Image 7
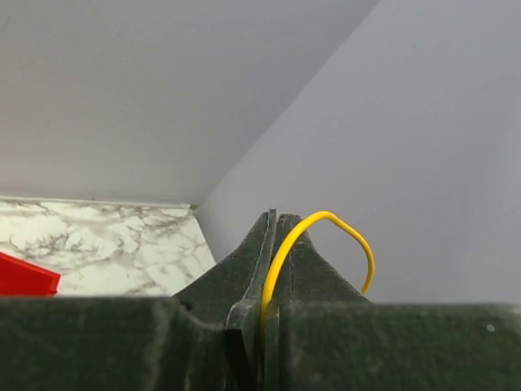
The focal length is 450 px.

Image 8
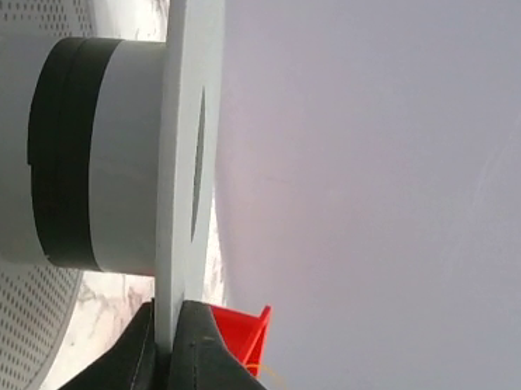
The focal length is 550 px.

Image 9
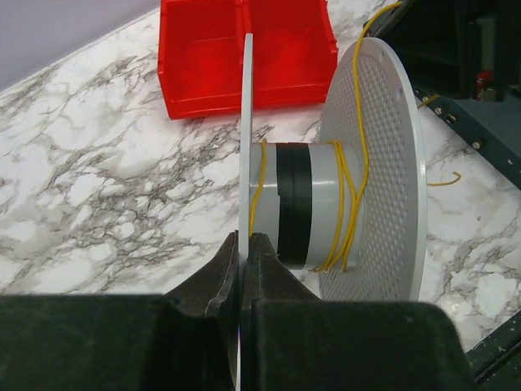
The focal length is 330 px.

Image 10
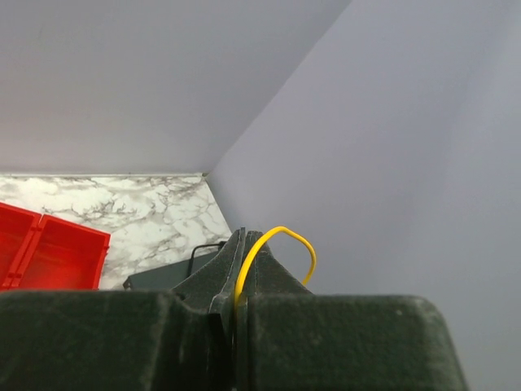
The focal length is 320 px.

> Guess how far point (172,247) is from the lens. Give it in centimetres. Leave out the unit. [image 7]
97.5
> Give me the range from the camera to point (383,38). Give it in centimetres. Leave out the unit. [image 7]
81.9
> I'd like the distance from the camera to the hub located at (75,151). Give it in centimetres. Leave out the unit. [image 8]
14.6
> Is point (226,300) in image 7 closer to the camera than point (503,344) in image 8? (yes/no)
yes
